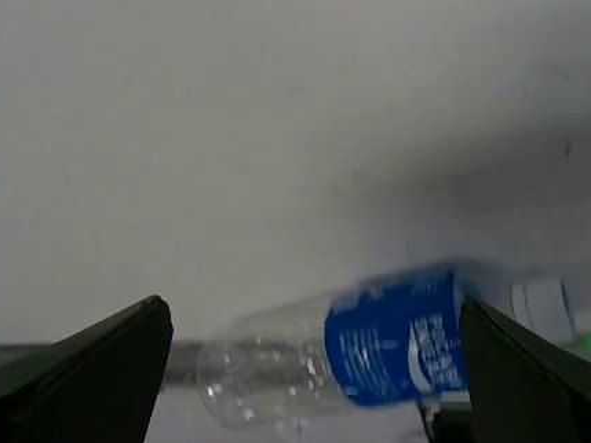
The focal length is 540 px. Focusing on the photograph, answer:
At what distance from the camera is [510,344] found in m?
0.103

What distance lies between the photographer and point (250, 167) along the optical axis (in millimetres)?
294

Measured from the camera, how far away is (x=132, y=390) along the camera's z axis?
12.1cm

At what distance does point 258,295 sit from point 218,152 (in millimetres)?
96

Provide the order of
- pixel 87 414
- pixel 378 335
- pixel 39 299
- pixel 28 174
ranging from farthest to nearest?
pixel 39 299 > pixel 28 174 > pixel 378 335 > pixel 87 414

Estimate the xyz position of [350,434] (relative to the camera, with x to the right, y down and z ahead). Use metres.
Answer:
(0.039, 0.151, 0.373)

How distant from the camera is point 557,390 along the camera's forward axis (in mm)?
81

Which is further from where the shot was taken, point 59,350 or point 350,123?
point 350,123

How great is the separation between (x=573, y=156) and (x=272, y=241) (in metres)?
0.166

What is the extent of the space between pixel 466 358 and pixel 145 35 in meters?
0.222

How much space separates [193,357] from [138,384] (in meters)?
0.276

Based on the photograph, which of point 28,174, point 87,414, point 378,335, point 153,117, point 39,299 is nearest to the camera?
point 87,414

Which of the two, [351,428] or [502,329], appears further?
[351,428]

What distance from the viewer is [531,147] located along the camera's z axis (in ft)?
0.771

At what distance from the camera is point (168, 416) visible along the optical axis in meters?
0.442

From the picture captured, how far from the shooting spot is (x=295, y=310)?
0.336 m

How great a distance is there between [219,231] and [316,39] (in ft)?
0.428

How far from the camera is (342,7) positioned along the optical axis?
0.235 meters

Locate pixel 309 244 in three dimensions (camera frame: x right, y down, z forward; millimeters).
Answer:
(8, 13, 306)

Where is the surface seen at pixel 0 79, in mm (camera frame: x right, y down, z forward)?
(-168, -81, 324)

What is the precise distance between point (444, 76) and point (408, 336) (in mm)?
117

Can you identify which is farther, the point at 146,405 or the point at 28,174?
the point at 28,174

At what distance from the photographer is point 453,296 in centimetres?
23.6
